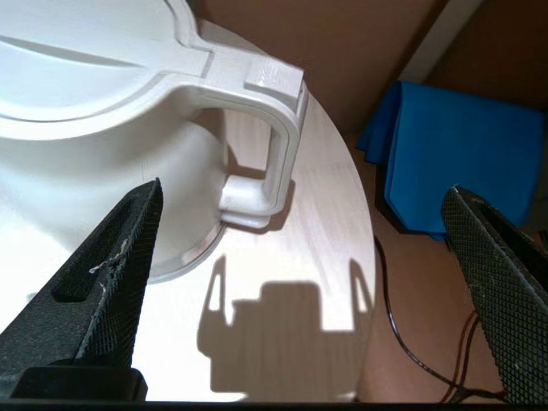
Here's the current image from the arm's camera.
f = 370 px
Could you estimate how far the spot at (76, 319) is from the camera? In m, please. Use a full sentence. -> The spot at (76, 319) is at a depth of 0.069 metres.
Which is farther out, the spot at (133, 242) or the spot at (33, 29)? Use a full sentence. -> For the spot at (133, 242) versus the spot at (33, 29), the deeper object is the spot at (33, 29).
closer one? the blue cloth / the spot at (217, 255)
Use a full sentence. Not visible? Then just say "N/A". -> Comparing the blue cloth with the spot at (217, 255), the nearer to the camera is the spot at (217, 255).
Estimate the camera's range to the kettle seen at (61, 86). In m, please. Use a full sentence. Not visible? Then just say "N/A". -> Along the camera's viewing axis, the kettle seen at (61, 86) is 0.144 metres out.
